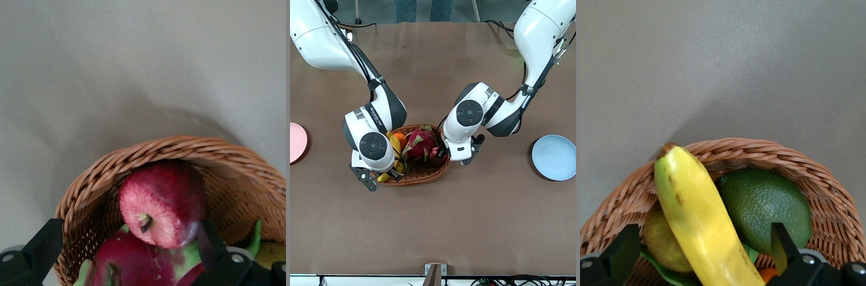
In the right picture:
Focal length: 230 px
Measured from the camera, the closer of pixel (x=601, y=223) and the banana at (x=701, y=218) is the banana at (x=701, y=218).
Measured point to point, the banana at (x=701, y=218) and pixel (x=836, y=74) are 21cm apart.
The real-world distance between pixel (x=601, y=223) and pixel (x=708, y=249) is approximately 9cm.
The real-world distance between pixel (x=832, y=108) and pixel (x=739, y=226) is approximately 17cm.
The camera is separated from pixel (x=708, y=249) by 14cm.
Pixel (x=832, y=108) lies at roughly 25cm from the camera.
